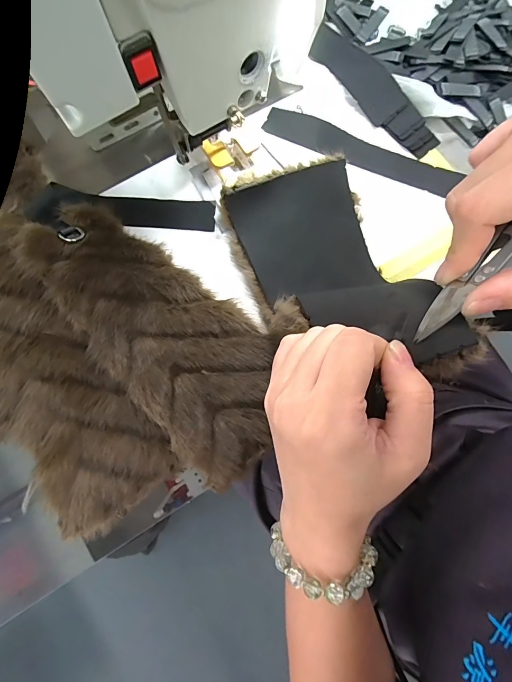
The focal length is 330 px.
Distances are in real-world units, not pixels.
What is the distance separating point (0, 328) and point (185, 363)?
15.1 cm

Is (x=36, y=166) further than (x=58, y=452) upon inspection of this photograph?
Yes

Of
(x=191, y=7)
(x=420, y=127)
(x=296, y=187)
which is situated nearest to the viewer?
(x=191, y=7)

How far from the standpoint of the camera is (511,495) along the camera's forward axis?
0.207m

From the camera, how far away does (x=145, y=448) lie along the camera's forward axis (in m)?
0.258

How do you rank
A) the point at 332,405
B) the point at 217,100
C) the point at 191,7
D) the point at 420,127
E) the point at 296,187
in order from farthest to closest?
1. the point at 420,127
2. the point at 296,187
3. the point at 217,100
4. the point at 191,7
5. the point at 332,405

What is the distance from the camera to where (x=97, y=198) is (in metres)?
0.311

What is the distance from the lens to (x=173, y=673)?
1044mm

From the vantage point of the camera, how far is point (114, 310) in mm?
262

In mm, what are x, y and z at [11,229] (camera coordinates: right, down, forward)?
(-204, -93, 276)

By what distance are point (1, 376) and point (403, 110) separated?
43.7cm

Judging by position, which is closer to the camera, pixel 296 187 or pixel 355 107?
pixel 296 187

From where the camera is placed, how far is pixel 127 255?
279mm

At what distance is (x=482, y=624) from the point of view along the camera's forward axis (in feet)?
0.557

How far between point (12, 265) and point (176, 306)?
136 mm

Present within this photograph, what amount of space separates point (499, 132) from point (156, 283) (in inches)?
9.33

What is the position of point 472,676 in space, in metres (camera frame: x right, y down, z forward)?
(0.104, 0.162, 0.159)

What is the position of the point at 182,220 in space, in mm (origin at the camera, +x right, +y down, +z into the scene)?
(-69, -113, 309)

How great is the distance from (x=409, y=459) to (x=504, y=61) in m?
0.413

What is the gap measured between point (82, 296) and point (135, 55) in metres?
0.161

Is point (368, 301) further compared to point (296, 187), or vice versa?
point (296, 187)

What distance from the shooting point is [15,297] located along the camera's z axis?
269 mm

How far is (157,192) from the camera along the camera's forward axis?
12.47 inches
